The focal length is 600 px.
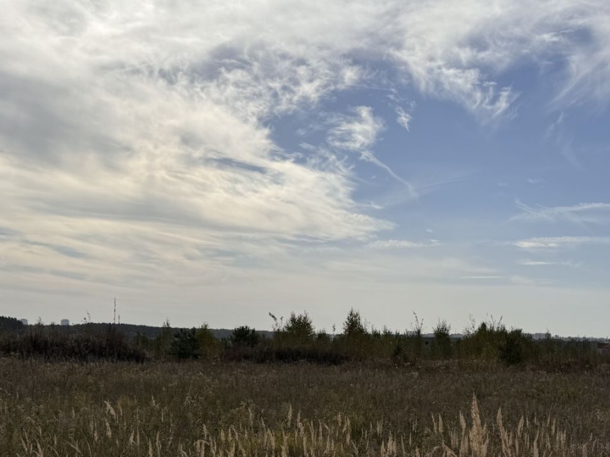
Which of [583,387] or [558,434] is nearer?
[558,434]

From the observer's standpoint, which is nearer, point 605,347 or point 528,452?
point 528,452

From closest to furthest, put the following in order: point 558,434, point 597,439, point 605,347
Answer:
point 558,434 → point 597,439 → point 605,347

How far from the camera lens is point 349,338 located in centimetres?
3065

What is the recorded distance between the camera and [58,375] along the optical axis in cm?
1187

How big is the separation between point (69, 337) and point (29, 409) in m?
12.6

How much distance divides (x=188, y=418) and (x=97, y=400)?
272 centimetres

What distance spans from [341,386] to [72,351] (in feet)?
36.1

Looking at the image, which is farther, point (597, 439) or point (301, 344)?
point (301, 344)

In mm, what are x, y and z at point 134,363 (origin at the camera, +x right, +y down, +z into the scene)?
(-4484, 3596, 16216)

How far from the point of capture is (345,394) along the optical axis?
9.78m

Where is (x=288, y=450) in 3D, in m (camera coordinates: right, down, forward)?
(-0.14, 1.94, 5.25)

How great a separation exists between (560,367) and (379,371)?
9.54 metres

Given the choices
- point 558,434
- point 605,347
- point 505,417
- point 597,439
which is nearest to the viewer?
point 558,434

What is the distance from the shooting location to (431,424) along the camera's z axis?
718cm

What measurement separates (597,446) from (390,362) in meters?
15.5

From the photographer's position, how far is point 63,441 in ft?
18.5

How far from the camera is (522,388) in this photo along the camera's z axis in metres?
11.3

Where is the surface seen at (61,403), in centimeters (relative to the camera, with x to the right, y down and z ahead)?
(-341, 247, 867)

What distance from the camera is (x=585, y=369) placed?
20.5 m

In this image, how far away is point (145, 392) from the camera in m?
9.79

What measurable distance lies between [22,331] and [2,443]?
16.3m

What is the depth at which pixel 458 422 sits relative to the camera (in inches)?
282
